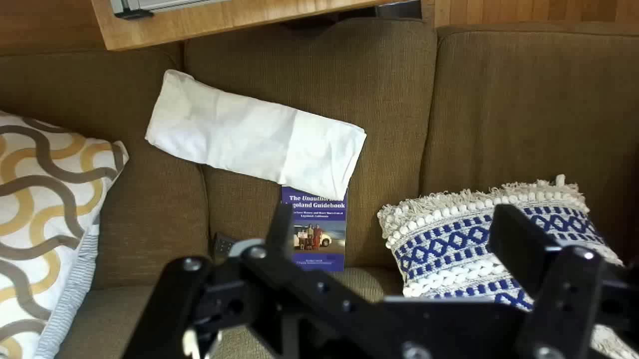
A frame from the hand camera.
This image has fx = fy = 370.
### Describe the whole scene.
A dark gripper is held over a brown fabric sofa. A folded white cloth partly covers a purple-blue guidebook in the middle, with a wavy-patterned cushion on the left and a fringed blue-and-white pillow on the right. A wooden edge shows at the top of the view.

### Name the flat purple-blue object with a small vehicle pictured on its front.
A guidebook

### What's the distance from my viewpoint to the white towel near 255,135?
about 811 mm

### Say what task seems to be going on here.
A gripper seems to be reaching over a sofa, perhaps to handle the book or the white cloth, though which one isn't clear.

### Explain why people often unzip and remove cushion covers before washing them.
The cover washes and dries more easily by itself, and the filling may clump or stay damp if it gets soaked.

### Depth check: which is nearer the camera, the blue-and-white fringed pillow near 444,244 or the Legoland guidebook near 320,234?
the blue-and-white fringed pillow

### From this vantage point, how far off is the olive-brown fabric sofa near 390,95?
about 786 mm

